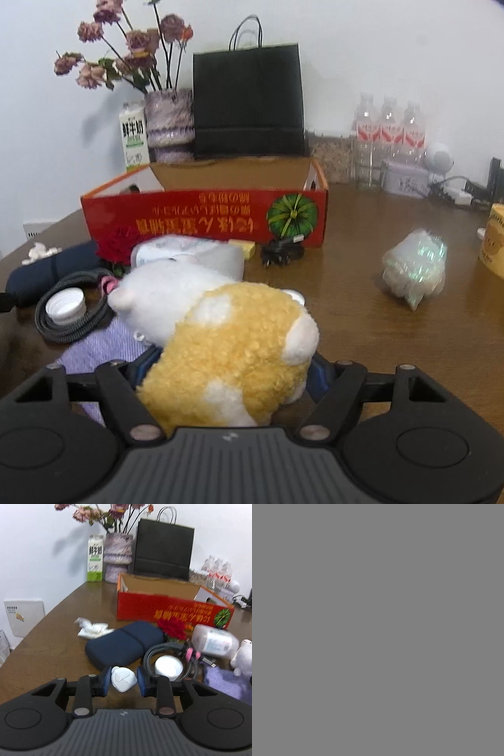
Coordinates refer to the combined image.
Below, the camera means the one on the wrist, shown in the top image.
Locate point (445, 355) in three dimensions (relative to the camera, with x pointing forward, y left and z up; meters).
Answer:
(0.179, -0.154, -0.076)

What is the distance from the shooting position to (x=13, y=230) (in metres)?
1.107

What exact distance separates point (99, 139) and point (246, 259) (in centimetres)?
80.4

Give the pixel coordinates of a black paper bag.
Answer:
(248, 102)

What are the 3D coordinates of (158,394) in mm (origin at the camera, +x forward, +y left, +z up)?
(83, 30, -46)

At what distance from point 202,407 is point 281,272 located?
220 mm

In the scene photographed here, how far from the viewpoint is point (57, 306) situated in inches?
8.59

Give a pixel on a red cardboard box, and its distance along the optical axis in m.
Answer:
(207, 217), 0.343 m

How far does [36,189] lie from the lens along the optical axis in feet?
3.153

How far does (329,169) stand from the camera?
0.625 m

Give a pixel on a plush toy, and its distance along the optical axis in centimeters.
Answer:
[231,342], 9.6 centimeters

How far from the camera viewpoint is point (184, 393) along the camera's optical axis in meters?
0.083

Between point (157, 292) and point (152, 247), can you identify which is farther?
point (152, 247)

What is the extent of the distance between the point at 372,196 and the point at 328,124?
25.3 cm

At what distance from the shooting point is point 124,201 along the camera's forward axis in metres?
0.344

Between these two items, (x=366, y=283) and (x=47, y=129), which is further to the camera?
(x=47, y=129)

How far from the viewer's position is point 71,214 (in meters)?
0.534

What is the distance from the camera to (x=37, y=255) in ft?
1.015

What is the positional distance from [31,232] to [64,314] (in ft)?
4.048

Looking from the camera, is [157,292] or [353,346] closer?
[157,292]
